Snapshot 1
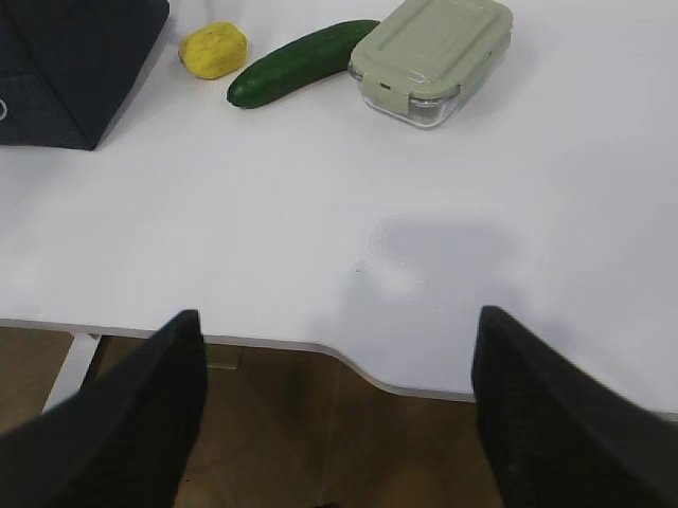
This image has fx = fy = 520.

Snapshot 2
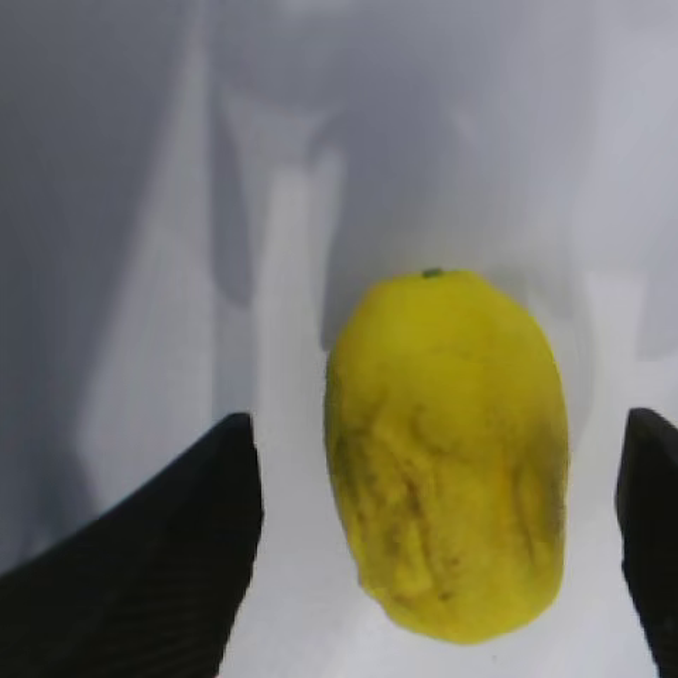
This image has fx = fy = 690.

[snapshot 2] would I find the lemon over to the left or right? Right.
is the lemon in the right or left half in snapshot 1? Left.
